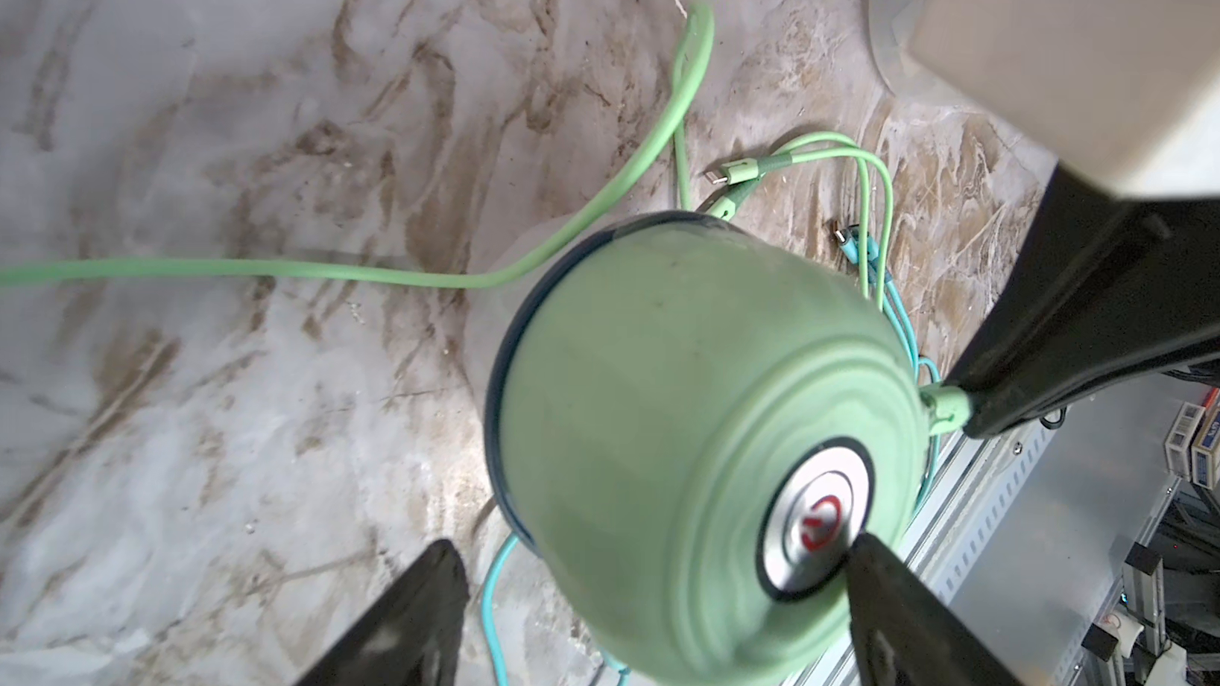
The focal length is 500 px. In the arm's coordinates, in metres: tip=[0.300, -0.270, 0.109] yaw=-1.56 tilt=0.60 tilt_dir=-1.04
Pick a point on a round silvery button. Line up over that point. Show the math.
Round silvery button: at (810, 511)
Spot straight below the gripper: (655, 561)
Gap right in the picture ≈ 0.016 m
Gap up in the picture ≈ 0.017 m
Picture right, in the arm's axes = (cos(yaw), sin(yaw)) = (cos(-1.56), sin(-1.56)) = (0.011, -1.000)
Picture up, in the arm's axes = (-sin(yaw), cos(yaw)) = (1.000, 0.011)
Move = gap right * picture right + gap up * picture up = 0.016 * (0.011, -1.000) + 0.017 * (1.000, 0.011) = (0.017, -0.016) m
Target = tip + move = (0.300, -0.270) + (0.017, -0.016) = (0.317, -0.286) m
Distance to move = sqrt(0.017^2 + (-0.016)^2) = 0.023 m
Lined up to begin with (within 0.02 m)? 0.023 >= 0.02, so no
